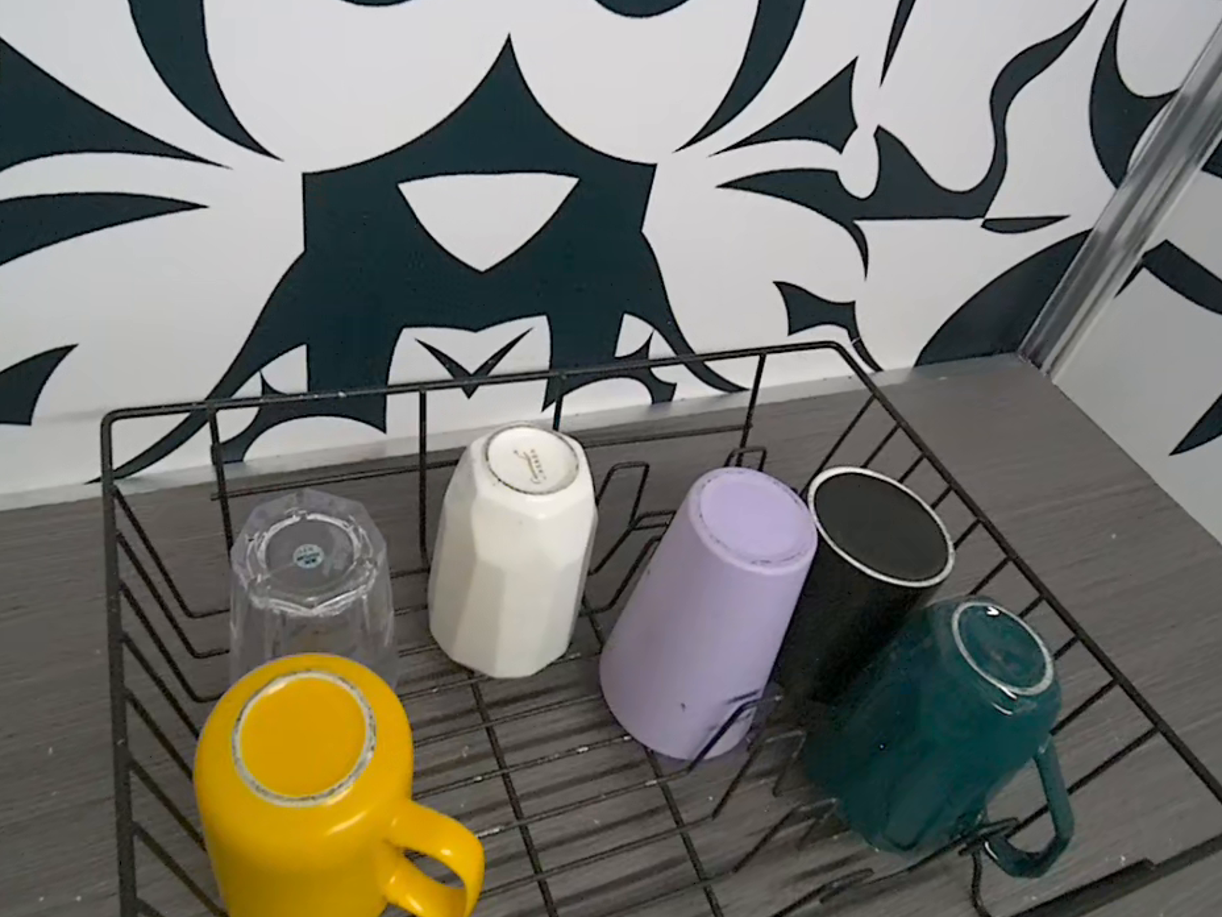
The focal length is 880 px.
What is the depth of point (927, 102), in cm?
65.2
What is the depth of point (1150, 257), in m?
0.828
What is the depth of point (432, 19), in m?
0.470
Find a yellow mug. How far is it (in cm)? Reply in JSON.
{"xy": [304, 754], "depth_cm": 31.6}
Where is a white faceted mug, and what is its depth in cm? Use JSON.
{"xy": [524, 501], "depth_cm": 40.1}
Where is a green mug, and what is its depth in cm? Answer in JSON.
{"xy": [946, 716], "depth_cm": 38.5}
